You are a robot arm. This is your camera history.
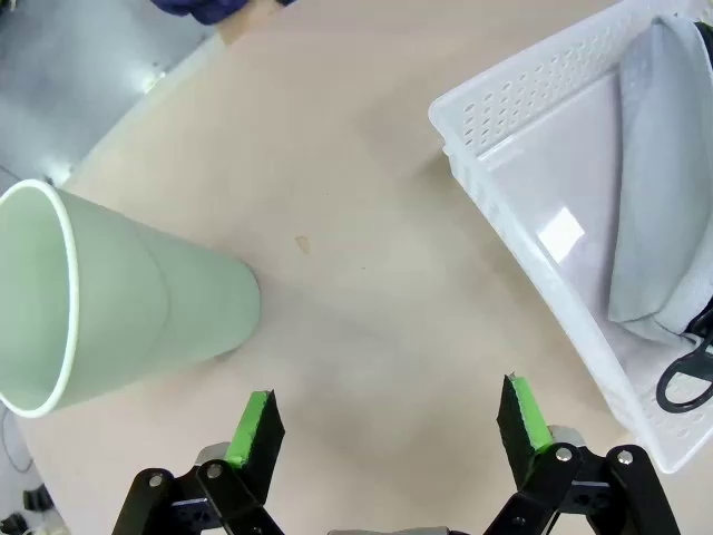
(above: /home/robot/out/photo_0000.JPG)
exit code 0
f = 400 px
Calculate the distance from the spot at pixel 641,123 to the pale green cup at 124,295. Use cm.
31.1
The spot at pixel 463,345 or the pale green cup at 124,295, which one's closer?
pale green cup at 124,295
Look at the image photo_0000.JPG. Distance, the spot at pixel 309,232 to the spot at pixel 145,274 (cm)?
13.3
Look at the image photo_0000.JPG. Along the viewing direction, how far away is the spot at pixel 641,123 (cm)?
21.3
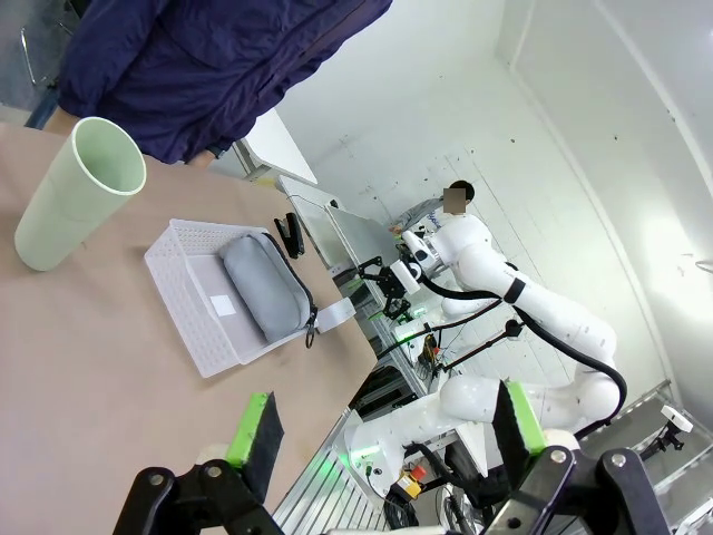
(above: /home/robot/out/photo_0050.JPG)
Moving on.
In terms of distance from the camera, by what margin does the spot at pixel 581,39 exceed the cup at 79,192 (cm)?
149.4
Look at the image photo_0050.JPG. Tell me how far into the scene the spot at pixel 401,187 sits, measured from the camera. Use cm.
300.2
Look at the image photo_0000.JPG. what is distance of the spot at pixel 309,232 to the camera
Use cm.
26.0
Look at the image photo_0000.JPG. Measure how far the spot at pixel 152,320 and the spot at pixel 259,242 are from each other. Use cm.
12.8
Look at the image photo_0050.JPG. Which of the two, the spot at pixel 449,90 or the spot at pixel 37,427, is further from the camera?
spot at pixel 449,90
